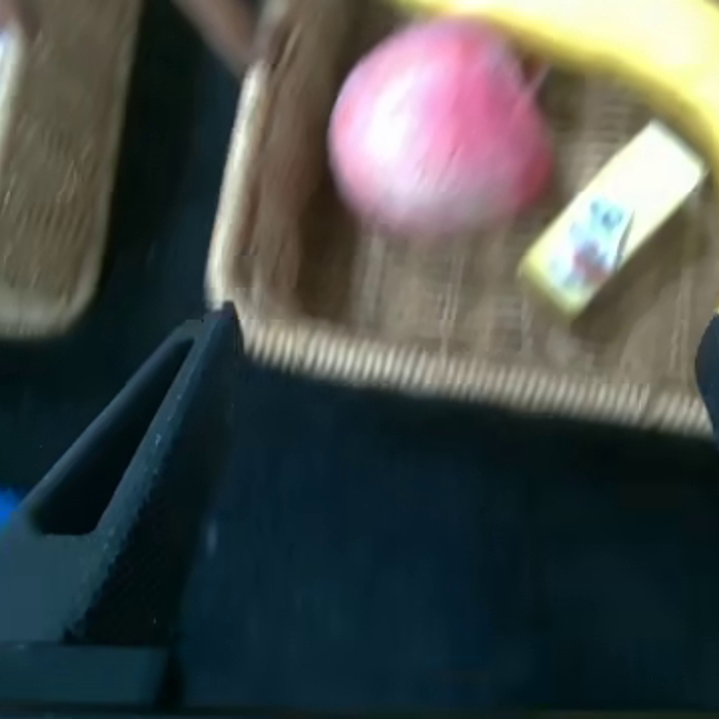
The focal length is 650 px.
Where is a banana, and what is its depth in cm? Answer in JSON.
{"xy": [686, 48], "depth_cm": 20.6}
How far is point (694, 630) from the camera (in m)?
0.240
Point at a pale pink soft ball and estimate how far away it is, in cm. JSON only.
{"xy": [440, 148], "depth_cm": 19.4}
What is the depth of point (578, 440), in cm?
25.0
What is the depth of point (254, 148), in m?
0.200
